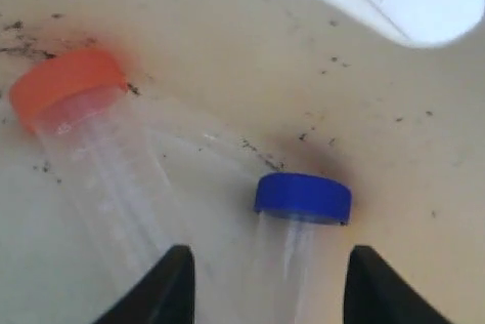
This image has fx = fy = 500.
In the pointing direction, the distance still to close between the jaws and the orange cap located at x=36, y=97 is 5 centimetres.
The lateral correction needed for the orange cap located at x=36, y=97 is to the left.
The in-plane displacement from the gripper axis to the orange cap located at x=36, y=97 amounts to 7 centimetres left and 3 centimetres up.
